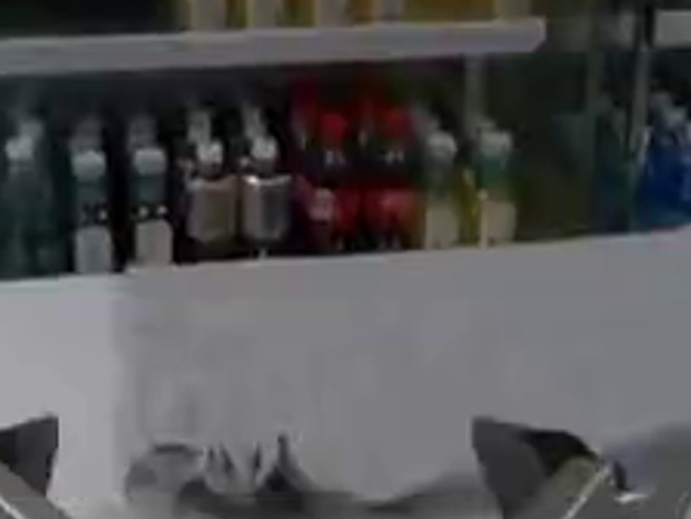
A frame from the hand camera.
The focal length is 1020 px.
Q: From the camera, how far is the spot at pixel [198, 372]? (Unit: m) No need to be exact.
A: 0.4
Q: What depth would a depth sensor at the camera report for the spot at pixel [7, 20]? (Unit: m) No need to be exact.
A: 1.1
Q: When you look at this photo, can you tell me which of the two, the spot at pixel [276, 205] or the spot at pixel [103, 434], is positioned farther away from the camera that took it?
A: spot at pixel [276, 205]
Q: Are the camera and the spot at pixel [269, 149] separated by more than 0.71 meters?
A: yes
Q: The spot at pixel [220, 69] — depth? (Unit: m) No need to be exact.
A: 1.4
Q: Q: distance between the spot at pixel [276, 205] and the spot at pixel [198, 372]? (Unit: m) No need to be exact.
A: 0.9
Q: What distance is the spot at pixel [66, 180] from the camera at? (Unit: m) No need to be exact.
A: 1.2
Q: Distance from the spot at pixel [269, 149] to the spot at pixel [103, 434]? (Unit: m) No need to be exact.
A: 0.9
